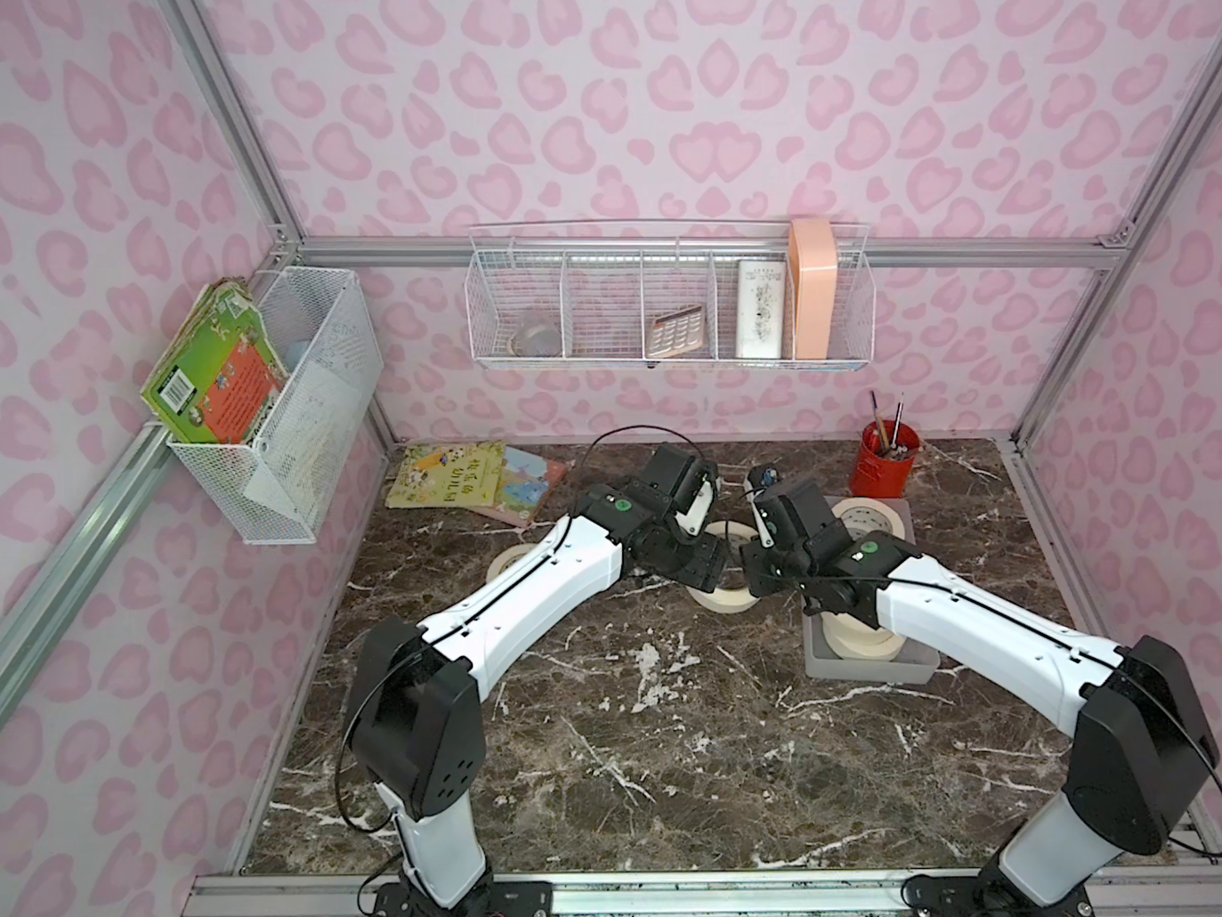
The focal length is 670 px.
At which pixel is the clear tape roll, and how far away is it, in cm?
(527, 341), 95.0 cm
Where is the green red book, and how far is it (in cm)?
(222, 373), 73.4 cm
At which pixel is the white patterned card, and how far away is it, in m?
(760, 333), 0.954 m
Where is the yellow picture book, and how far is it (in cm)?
(432, 474), 118.2 cm
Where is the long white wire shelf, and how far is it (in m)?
(536, 294), 1.008 m
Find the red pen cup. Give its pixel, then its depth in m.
(884, 460), 1.059 m
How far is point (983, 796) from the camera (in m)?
0.837
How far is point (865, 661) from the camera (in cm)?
93.8
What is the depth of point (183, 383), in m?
0.681
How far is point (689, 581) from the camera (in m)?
0.766
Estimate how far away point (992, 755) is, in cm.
86.3
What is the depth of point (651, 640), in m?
0.977
